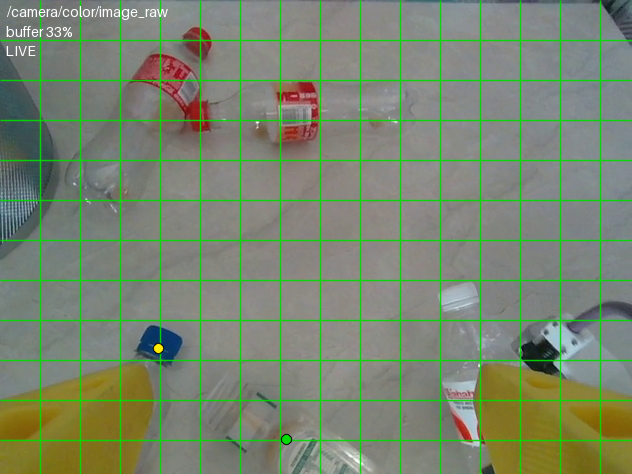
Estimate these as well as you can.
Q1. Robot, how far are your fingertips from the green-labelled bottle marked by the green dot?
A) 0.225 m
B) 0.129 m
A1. A) 0.225 m

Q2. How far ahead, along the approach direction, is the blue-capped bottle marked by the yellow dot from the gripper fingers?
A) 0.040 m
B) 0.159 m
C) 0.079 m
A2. B) 0.159 m

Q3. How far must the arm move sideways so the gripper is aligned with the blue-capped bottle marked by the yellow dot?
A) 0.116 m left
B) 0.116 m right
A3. A) 0.116 m left

